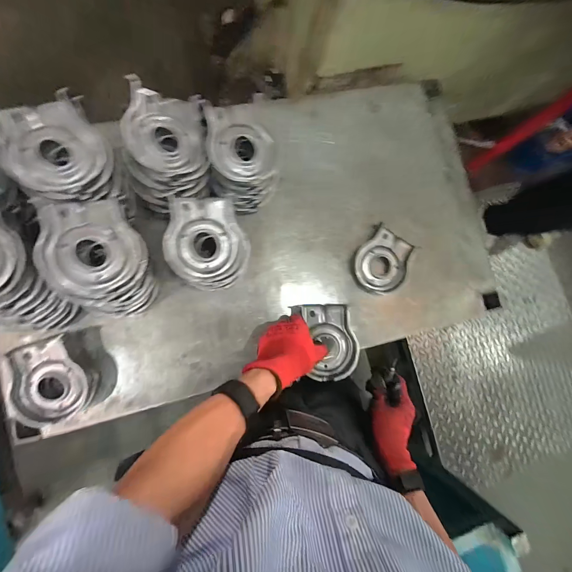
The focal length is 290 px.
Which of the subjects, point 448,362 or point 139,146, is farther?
point 448,362

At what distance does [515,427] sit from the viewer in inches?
39.68

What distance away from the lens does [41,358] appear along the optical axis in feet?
1.448

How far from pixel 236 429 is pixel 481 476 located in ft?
3.774

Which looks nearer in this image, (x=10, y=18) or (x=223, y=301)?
(x=223, y=301)

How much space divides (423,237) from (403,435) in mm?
345

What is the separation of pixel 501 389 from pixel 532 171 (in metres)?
0.791

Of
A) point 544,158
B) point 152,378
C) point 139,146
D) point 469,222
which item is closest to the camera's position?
point 139,146

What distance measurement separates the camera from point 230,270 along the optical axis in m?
0.421

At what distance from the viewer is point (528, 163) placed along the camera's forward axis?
105.3 cm

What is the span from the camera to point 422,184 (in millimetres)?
551

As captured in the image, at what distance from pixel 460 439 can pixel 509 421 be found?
0.189 meters

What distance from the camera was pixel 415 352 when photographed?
1011mm

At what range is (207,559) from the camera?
25.5 centimetres

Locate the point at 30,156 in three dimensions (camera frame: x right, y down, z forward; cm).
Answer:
(-32.3, -16.4, 36.3)

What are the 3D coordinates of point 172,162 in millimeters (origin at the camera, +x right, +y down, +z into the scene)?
(-161, -176, 409)

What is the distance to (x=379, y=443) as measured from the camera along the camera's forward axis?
45.2cm

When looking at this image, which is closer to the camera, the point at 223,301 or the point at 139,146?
the point at 139,146

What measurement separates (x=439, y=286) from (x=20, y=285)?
65.5 centimetres

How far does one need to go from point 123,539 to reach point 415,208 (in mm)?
602

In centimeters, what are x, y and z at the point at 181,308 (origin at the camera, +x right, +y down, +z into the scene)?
(-18.2, 3.8, 50.1)

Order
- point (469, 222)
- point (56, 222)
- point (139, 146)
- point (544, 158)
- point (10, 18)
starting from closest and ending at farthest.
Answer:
1. point (56, 222)
2. point (139, 146)
3. point (469, 222)
4. point (544, 158)
5. point (10, 18)

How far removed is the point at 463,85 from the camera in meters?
0.809
